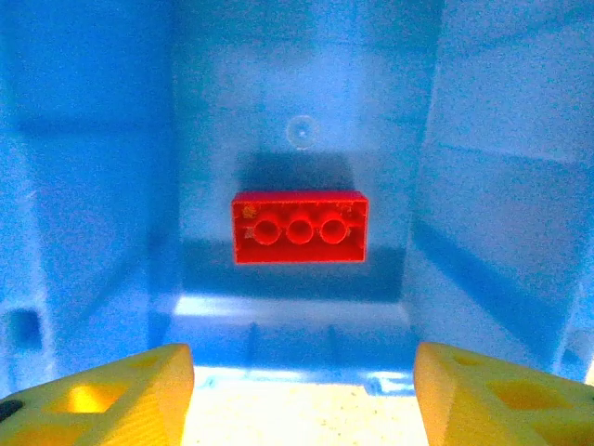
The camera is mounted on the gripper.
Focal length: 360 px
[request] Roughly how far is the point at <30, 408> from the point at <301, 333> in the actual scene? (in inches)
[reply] About 5.2 in apart.
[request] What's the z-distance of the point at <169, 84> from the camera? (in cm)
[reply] 16.7 cm from the camera.
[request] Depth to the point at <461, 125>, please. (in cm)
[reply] Roughly 15.5 cm.
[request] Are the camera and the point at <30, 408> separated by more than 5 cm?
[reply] yes
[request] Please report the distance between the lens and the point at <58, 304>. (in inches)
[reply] 3.7 in from the camera.
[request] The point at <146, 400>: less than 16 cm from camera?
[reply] yes
